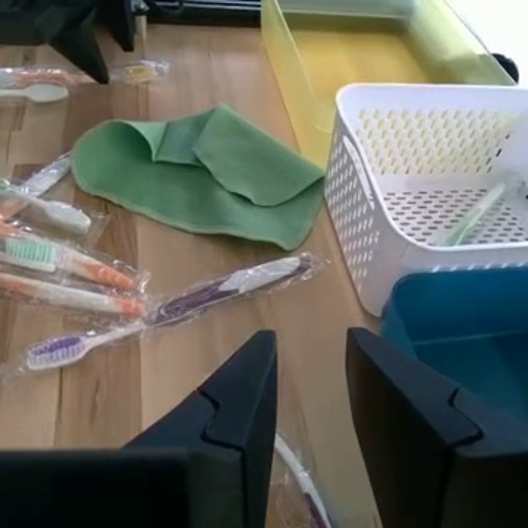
From one end to the other, the green cloth is roughly 0.174 meters.
The nearer to the camera, of the blue bin and the white basket, is the blue bin.
The distance from the camera to the green cloth is 0.363 meters.
